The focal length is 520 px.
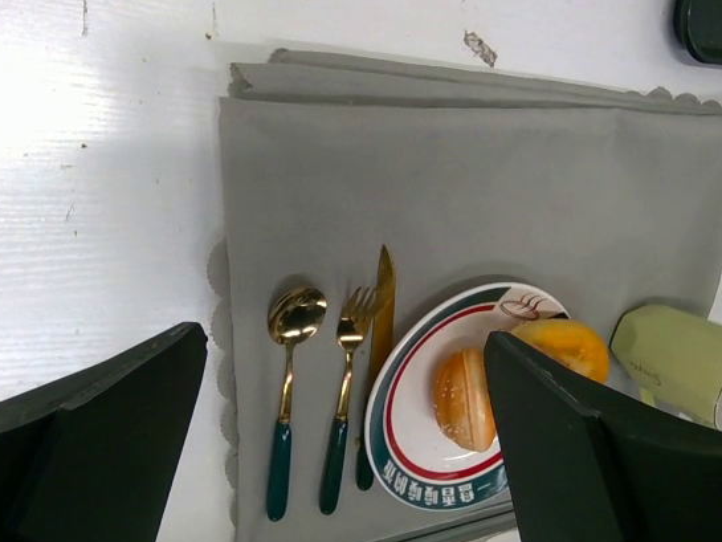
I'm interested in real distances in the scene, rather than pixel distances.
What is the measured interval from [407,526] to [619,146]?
356 mm

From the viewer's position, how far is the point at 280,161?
303mm

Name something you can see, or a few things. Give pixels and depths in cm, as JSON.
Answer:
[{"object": "pale green cup", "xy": [694, 366], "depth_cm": 39.5}, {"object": "plate", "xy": [403, 433], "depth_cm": 40.2}, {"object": "spoon", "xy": [286, 394], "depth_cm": 35.5}]

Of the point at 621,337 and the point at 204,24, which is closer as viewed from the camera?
the point at 204,24

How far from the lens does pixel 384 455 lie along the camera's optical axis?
0.391m

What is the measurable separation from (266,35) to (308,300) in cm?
15.7

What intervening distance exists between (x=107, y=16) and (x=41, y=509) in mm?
264

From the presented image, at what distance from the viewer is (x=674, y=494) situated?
0.210 feet

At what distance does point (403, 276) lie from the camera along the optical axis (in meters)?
0.367

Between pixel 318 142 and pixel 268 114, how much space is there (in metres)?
0.034

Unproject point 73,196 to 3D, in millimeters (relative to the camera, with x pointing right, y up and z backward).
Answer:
(-154, 40, -278)

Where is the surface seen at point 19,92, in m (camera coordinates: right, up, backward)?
(-0.169, 0.088, -0.256)

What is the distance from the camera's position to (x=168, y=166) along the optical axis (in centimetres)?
29.2

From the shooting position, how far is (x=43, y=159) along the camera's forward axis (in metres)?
0.268

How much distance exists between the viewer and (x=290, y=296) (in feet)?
1.080

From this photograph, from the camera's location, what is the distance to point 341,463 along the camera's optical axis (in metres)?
0.388

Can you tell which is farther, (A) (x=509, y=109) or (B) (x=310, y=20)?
(A) (x=509, y=109)

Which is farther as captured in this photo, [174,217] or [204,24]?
[174,217]
